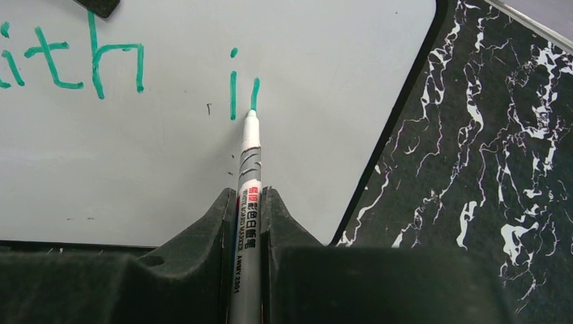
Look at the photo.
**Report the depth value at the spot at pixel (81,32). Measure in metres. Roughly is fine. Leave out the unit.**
0.15

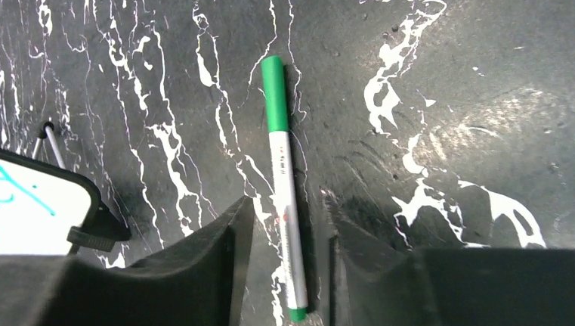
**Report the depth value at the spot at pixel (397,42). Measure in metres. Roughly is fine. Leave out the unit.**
0.15

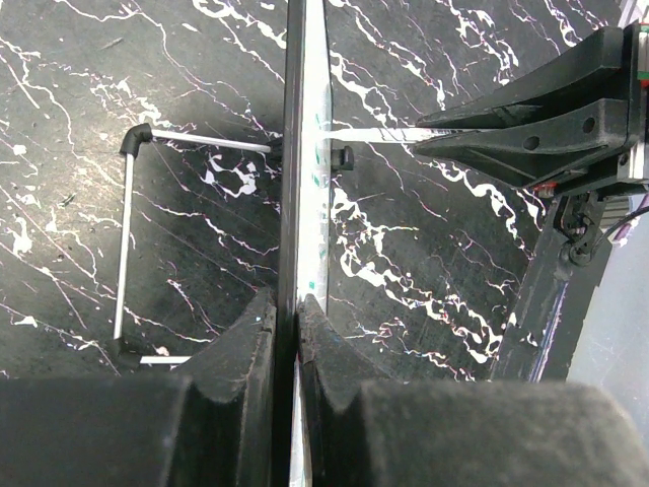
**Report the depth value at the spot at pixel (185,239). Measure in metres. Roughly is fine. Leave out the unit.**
0.30

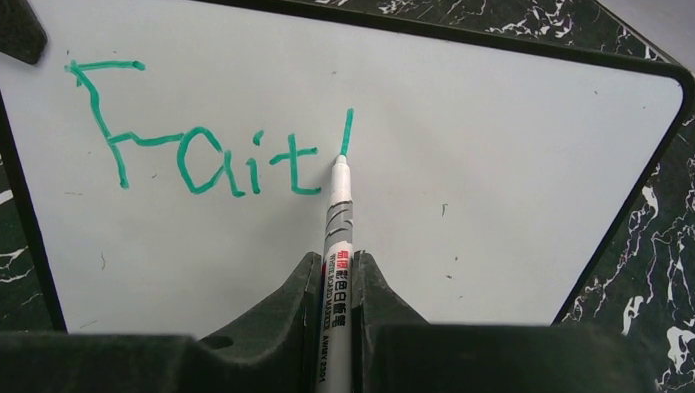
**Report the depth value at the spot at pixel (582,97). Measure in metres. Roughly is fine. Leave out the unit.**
0.19

